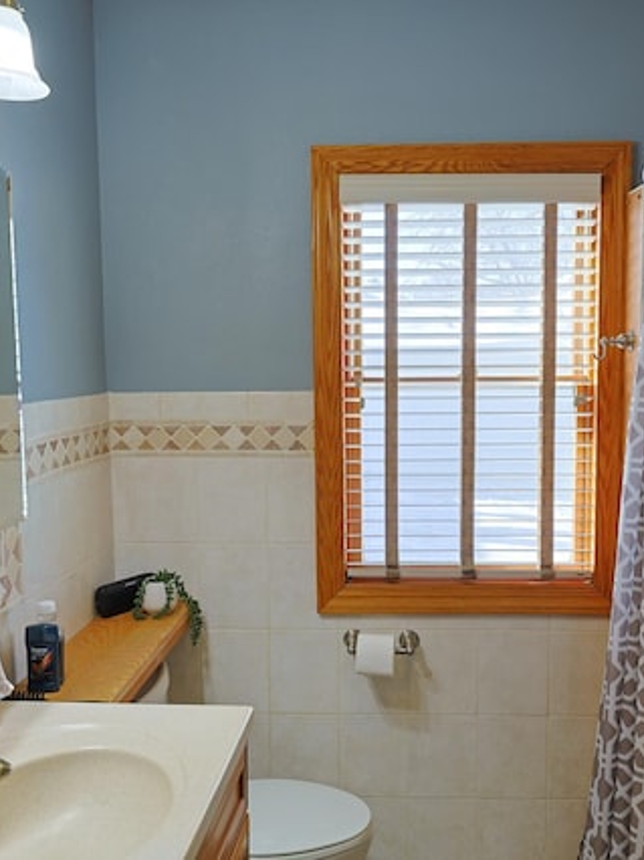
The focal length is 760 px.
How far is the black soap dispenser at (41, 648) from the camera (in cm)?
156.6
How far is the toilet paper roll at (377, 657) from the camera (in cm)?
214.8
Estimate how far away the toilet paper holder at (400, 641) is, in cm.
219.5
